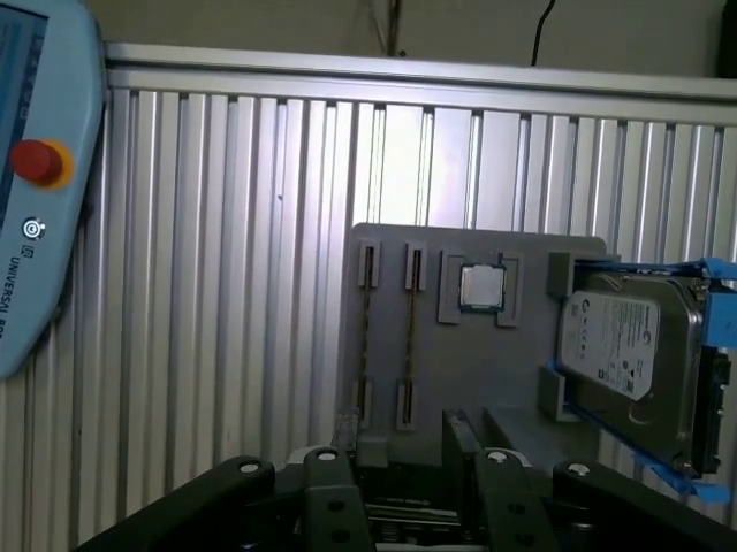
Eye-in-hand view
Input: Measure the ram at column 365, row 334 to the slatted metal table at column 229, row 288, straight line.
1) 20.3cm
2) 6.8cm
3) 11.8cm
4) 4.0cm
Output: 3
Input: What depth does the camera see the slatted metal table at column 229, row 288 at?
1) 62.6cm
2) 37.3cm
Output: 2
Input: Let me know the depth of point column 599, row 189.
1) 36.8cm
2) 76.8cm
Output: 1
